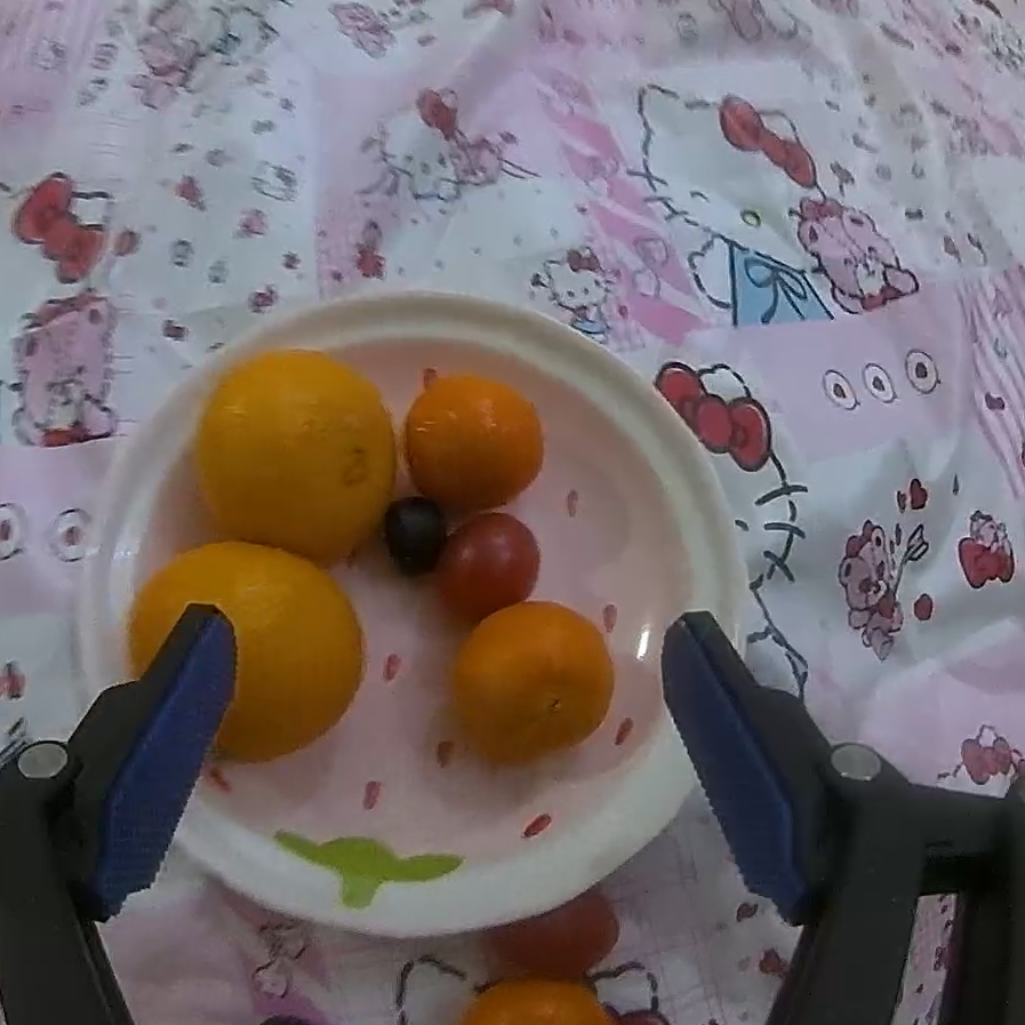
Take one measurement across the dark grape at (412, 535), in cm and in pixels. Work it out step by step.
True size ≈ 2.4 cm
Edge pixels: (398, 572), (427, 499)
Apparent size = √((427 - 398)² + (572 - 499)²) = 79 px
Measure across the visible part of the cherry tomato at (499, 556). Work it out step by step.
True size ≈ 3.2 cm
Edge pixels: (437, 588), (535, 539)
Apparent size = √((535 - 437)² + (588 - 539)²) = 110 px
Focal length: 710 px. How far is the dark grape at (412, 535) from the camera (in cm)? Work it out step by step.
Depth = focal length · true size / apparent size = 710 · 2.4 / 79 = 21.6 cm
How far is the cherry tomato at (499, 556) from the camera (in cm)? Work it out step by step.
Depth = focal length · true size / apparent size = 710 · 3.2 / 110 = 20.7 cm
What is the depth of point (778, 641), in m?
0.20
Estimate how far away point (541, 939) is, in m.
0.15
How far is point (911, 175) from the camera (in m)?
0.27
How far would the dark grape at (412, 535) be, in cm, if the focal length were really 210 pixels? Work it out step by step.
Depth = focal length · true size / apparent size = 210 · 2.4 / 79 = 6.4 cm
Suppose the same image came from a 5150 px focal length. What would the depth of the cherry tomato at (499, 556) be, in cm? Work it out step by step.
Depth = focal length · true size / apparent size = 5150 · 3.2 / 110 = 149.8 cm
